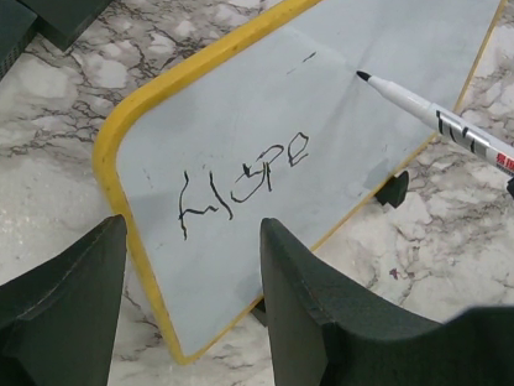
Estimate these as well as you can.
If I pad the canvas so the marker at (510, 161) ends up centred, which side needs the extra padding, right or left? right
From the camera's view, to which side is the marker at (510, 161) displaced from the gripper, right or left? right
